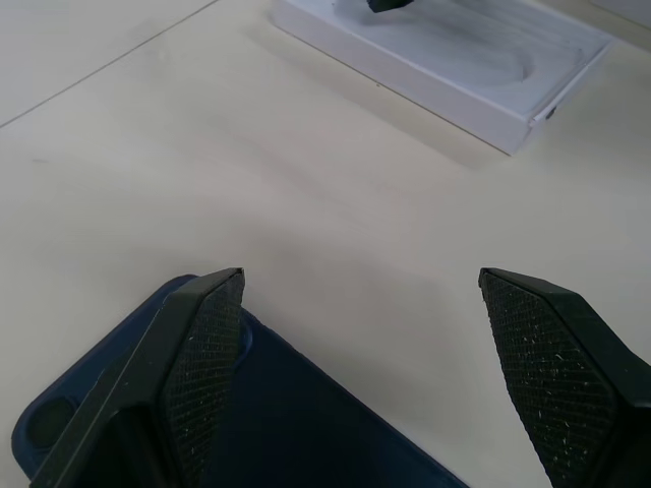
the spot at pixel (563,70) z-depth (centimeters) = 21
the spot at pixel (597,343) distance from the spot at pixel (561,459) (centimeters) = 2
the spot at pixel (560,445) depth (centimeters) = 7
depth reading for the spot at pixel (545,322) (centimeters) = 7
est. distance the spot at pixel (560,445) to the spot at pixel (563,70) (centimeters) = 21
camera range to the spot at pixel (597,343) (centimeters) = 6
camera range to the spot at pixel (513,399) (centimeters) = 8
